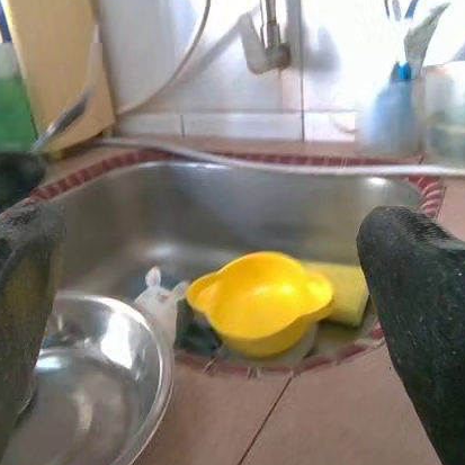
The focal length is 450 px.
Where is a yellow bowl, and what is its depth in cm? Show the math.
Location: (262, 300)
Endpoints: (233, 261), (298, 339)
Size in the image = √((298 - 233)² + (339 - 261)²) = 102 px
True size ≈ 10.8 cm
Depth = focal length · true size / size in the image = 450 · 10.8 / 102 = 47.6 cm
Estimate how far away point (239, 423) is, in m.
0.198
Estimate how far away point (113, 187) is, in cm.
63.2
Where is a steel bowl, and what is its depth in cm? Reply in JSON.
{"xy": [105, 365], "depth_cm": 23.8}
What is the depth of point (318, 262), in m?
0.548
